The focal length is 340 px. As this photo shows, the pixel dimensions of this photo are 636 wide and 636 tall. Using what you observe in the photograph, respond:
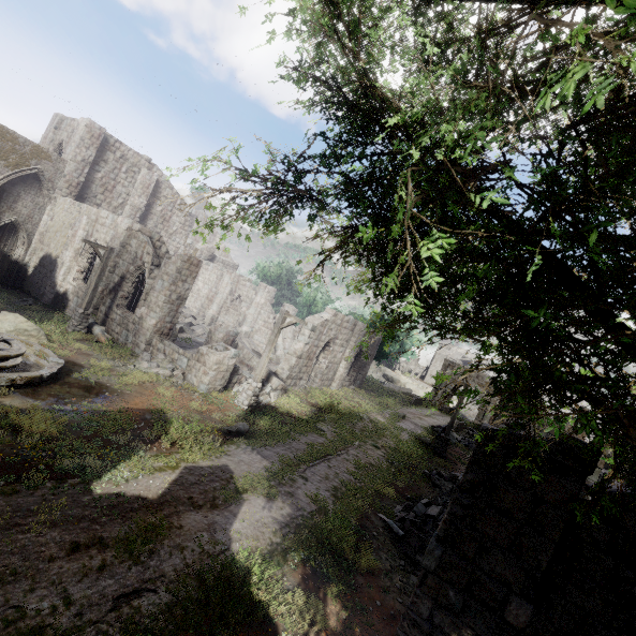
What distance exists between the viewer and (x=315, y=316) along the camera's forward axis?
22.8 meters

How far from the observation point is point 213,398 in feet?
50.0

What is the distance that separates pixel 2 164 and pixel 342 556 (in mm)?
29051

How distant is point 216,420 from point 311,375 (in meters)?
12.9

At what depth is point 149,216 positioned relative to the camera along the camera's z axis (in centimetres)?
3111

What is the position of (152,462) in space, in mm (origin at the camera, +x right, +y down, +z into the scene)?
(-4271, 3738, 8897)

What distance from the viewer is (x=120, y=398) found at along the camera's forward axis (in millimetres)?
11642

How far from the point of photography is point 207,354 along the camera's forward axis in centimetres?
1546

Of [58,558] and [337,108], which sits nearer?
[337,108]

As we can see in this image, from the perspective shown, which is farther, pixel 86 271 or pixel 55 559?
pixel 86 271

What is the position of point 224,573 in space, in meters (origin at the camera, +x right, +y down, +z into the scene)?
(-1.72, 4.70, 6.40)

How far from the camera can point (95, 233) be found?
2183cm

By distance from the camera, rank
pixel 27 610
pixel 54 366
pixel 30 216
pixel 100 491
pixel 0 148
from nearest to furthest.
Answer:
pixel 27 610 < pixel 100 491 < pixel 54 366 < pixel 0 148 < pixel 30 216

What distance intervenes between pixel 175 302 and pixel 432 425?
22.2 m

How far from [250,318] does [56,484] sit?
25735mm

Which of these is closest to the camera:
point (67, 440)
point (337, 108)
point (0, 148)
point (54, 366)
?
point (337, 108)

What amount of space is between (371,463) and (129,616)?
37.0ft

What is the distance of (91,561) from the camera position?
18.8ft

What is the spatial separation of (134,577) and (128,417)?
5761mm

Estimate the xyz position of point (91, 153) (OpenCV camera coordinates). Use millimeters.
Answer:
(-17047, -12377, 25459)

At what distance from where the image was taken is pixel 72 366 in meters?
12.8

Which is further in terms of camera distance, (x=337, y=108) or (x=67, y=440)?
(x=67, y=440)

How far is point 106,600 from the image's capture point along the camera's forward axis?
5.22 meters
